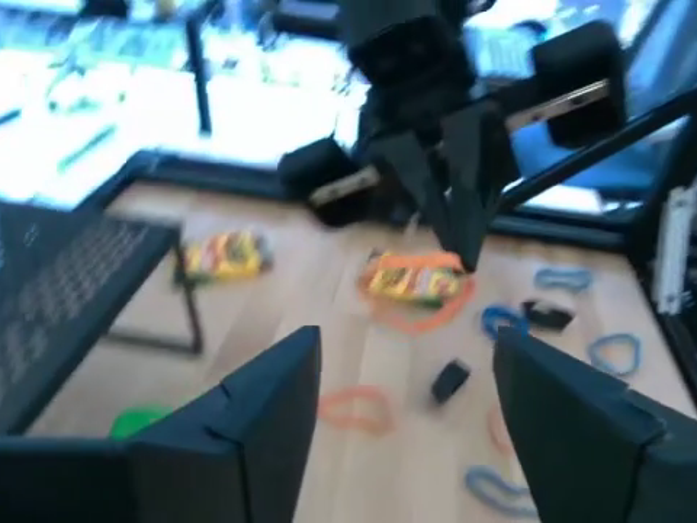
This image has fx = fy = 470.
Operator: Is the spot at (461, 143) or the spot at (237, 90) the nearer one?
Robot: The spot at (461, 143)
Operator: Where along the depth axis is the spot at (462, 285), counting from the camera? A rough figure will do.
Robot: 0.57 m
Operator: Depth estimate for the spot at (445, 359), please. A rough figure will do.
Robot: 0.48 m
